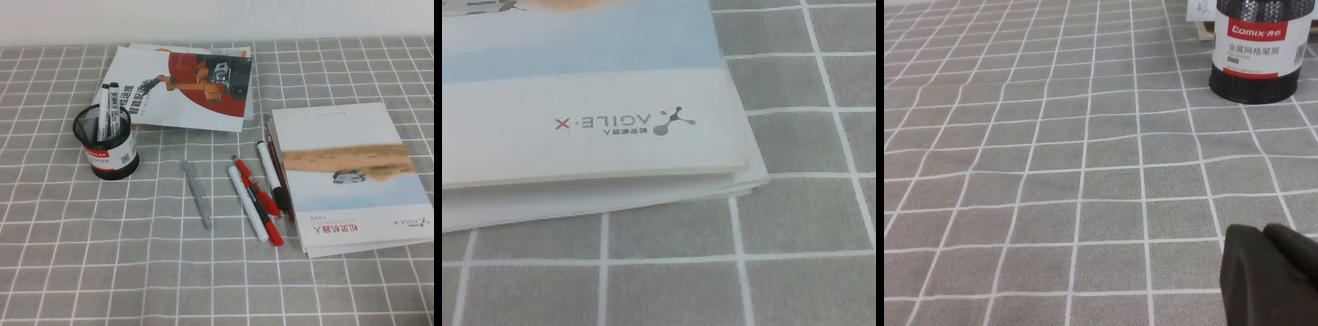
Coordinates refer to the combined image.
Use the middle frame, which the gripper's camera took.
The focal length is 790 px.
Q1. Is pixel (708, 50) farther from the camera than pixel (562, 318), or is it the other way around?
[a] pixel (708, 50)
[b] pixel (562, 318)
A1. a

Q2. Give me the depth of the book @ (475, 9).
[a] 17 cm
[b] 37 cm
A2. b

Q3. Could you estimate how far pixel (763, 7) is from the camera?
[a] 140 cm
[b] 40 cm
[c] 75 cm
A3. b

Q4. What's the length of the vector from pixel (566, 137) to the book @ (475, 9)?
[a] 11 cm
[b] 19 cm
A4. a

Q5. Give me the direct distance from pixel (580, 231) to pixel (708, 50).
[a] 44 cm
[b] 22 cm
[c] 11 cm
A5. c

